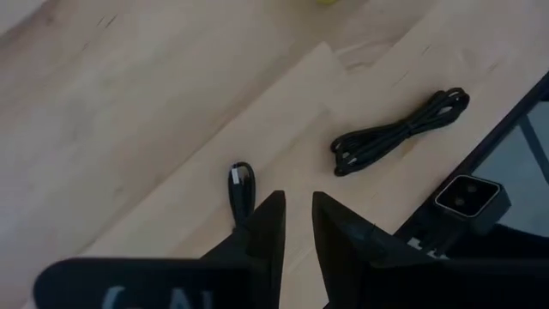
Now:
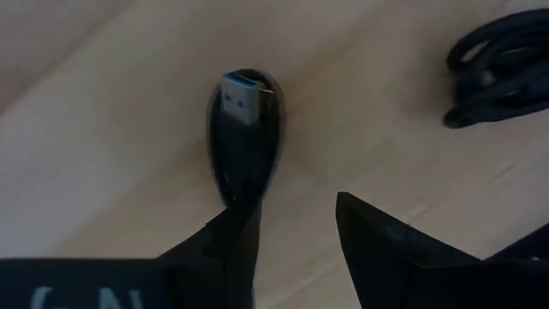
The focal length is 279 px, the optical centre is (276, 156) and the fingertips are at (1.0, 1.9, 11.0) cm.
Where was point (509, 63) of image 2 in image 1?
[352, 149]
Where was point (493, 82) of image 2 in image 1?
[347, 156]
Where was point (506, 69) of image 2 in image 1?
[352, 151]
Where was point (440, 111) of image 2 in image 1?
[331, 169]
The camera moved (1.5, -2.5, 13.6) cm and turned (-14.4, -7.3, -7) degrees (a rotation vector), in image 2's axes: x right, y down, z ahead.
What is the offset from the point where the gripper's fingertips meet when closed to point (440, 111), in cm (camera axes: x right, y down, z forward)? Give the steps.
Match in image 1: (331, 169)
Lens distortion: small
Without the rotation = (331, 169) rotated by (14.4, 7.3, 7) degrees = (373, 107)
Parallax in x = 373 − 440 = -67 px
Pixels from centre = 373 − 276 = 97 px
Depth = (focal length × move right − pixels from centre × move ahead) ÷ parallax = (279 × 1.5 − 97 × 13.6) ÷ (-67) = (418.5 − 1319.2) ÷ (-67) = -900.7 ÷ (-67) = 13.4 cm
Right of the camera = (x − centre x) × depth ÷ focal length = (440 − 276) × 13.4 ÷ 279 = 7.9 cm
Down from the camera = (y − centre y) × depth ÷ focal length = (111 − 156) × 13.4 ÷ 279 = -2.2 cm
From the fingertips = (right, down, depth) − fingertips = (7.9, -2.2, 13.4) − (1.0, 1.9, 11.0) = (6.9, -4.1, 2.4) cm
Between the fingers? no
